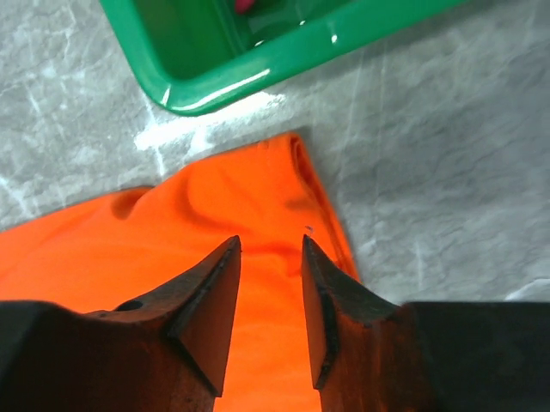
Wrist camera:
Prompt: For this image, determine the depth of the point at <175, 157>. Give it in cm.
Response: 19 cm

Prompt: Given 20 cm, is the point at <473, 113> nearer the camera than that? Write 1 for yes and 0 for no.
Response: 1

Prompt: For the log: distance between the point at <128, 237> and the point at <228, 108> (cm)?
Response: 9 cm

